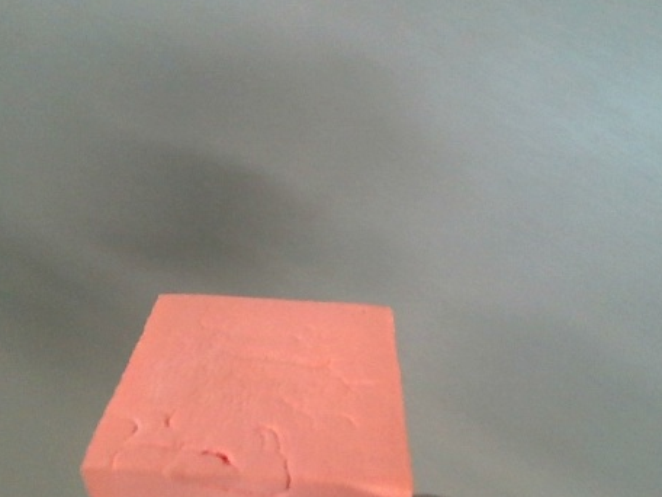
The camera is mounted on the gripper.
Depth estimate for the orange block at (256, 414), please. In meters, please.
0.118 metres
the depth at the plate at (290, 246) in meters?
Plate not visible
